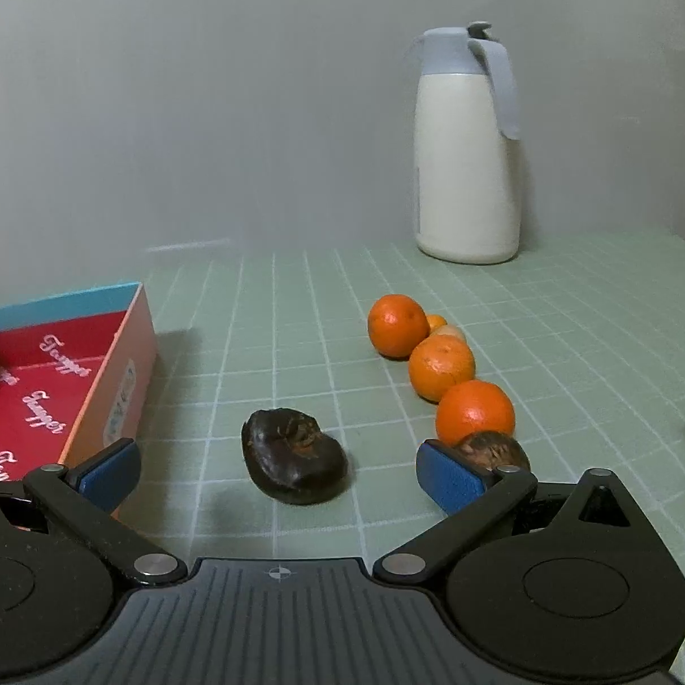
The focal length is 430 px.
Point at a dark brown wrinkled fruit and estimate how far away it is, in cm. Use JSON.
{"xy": [297, 464], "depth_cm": 18.2}
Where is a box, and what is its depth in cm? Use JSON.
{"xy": [21, 387], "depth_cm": 29.8}
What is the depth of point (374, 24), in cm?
43.3
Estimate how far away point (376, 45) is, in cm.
44.7
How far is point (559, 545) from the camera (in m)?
0.057
